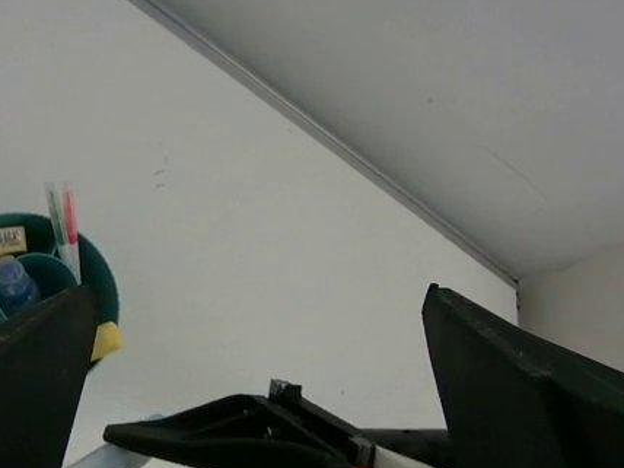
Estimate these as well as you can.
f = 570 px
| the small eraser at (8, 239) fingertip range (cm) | 38.5 |
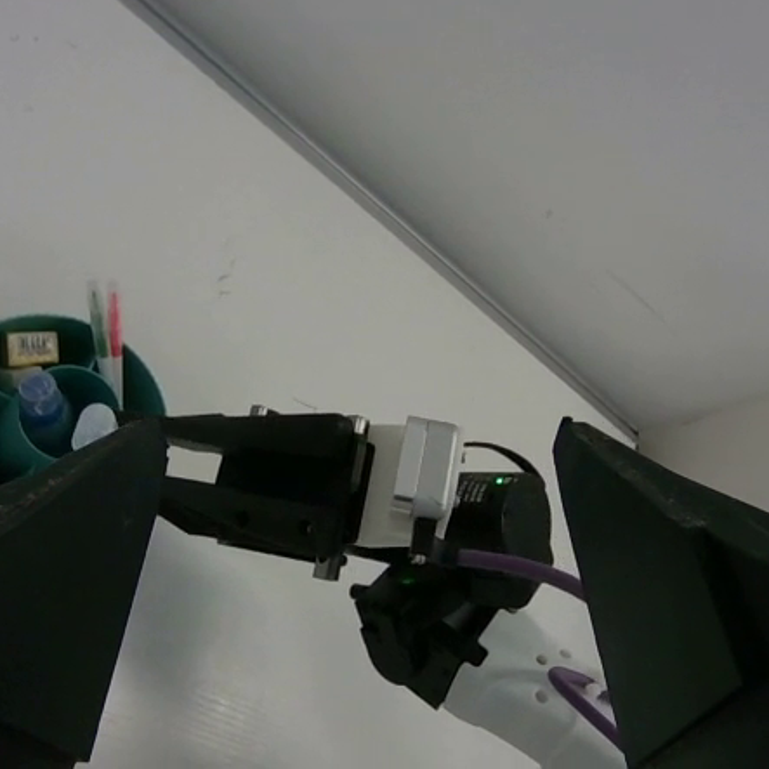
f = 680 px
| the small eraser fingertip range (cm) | 38.1 |
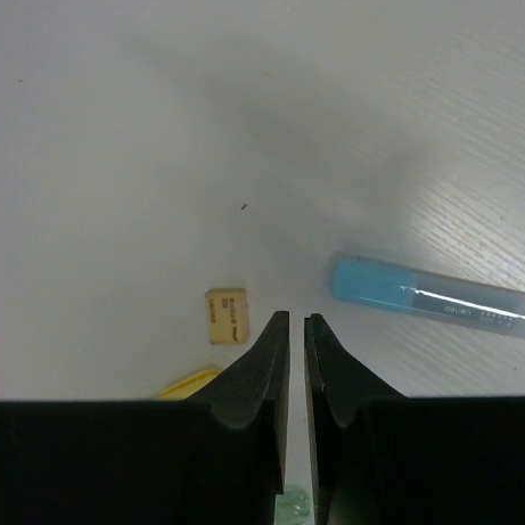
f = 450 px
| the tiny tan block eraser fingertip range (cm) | 12.4 |
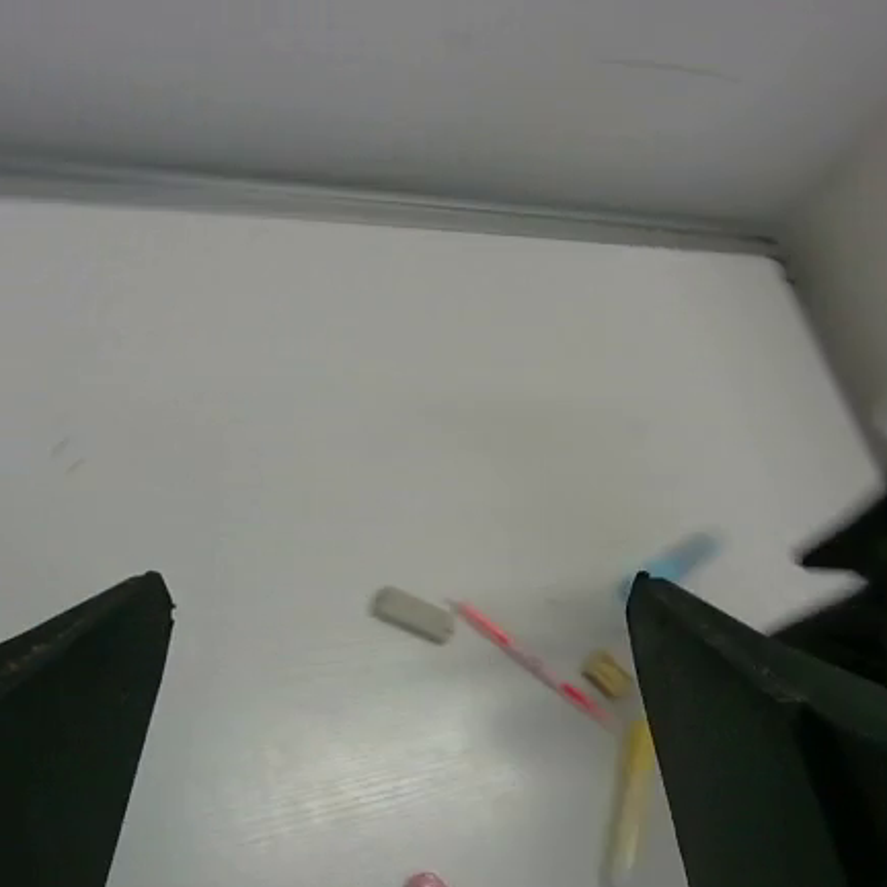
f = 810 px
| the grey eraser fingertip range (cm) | 40.2 |
